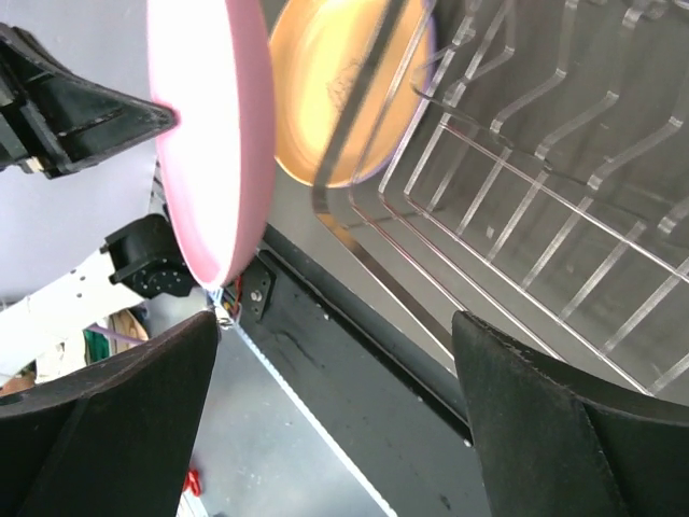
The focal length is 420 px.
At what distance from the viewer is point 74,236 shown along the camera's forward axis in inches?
28.88

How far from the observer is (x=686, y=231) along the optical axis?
23.3 centimetres

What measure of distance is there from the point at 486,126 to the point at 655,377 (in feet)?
0.65

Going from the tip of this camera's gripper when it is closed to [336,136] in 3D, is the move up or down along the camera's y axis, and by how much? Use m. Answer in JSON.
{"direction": "up", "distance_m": 0.102}

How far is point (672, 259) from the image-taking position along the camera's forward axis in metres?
0.24

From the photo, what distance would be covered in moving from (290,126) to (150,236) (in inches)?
7.89

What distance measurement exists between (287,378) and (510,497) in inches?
16.86

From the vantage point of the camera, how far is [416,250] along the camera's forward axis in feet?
1.20

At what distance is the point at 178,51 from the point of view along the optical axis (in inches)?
11.18

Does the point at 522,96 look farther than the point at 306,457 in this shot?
No

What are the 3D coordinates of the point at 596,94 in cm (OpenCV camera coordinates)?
(15.7, -10.5, 26.0)

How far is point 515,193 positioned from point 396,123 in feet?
0.36

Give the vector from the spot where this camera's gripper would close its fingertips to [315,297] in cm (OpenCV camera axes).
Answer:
(-2.8, 2.0, 32.4)

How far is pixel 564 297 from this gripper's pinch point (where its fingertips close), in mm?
201

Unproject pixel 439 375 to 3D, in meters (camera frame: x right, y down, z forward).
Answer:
(0.085, 0.100, 0.373)

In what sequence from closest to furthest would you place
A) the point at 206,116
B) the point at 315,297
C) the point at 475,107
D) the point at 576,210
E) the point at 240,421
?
1. the point at 576,210
2. the point at 206,116
3. the point at 475,107
4. the point at 315,297
5. the point at 240,421

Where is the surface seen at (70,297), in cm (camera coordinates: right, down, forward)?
(-30.2, 3.9, 46.0)

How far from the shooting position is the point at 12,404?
2.76 inches

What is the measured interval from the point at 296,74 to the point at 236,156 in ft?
0.96

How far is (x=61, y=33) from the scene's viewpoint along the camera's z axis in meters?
0.58

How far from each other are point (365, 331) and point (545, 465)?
0.35 metres

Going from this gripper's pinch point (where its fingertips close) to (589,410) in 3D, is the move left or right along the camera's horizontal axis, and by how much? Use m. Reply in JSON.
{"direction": "right", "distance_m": 0.044}

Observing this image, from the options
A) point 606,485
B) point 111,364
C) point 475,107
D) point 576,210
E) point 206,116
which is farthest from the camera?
point 475,107

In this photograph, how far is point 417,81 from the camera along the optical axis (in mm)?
325

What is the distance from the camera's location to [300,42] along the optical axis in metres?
0.42

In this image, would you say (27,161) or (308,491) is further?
(308,491)
